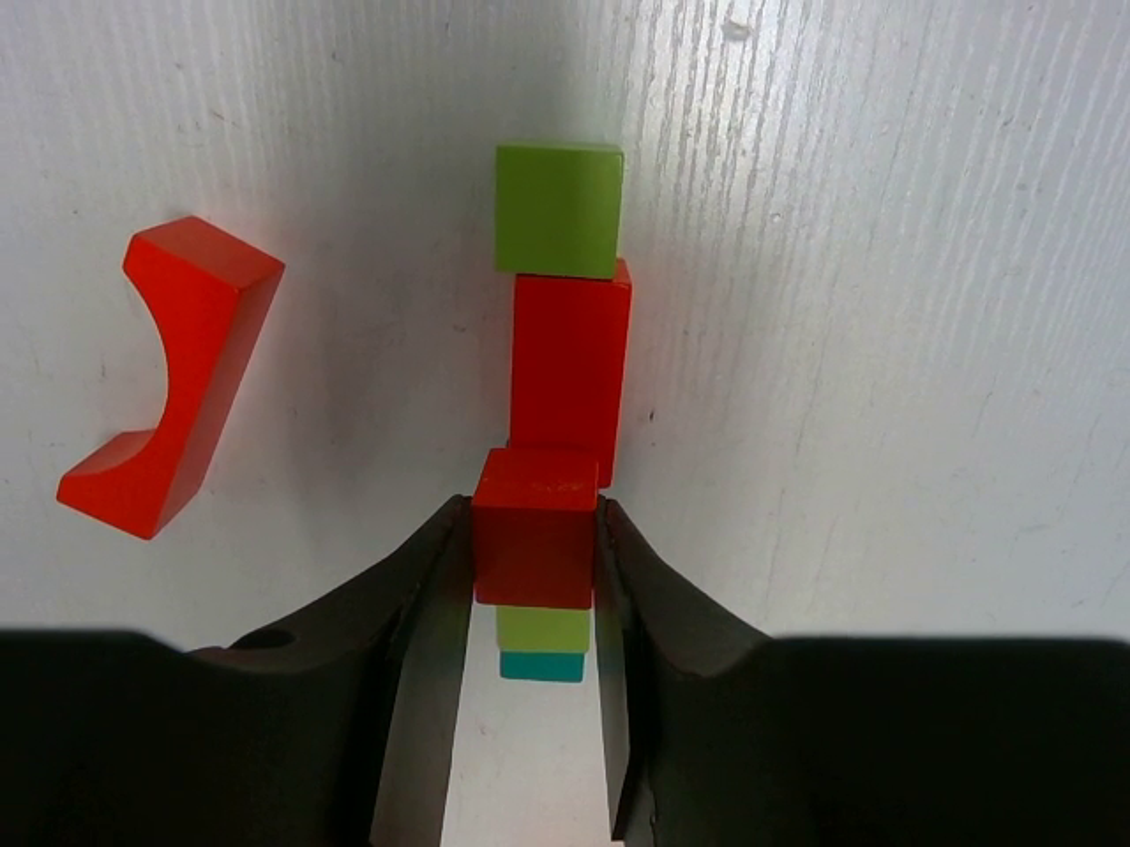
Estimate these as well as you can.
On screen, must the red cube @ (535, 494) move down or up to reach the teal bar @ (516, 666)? Down.
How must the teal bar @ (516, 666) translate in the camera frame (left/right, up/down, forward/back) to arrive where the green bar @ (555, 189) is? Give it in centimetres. Right 1.3 cm / up 11.7 cm / back 7.1 cm.
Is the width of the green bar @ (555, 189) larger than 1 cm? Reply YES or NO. YES.
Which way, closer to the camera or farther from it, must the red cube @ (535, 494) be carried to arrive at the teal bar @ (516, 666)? Farther.
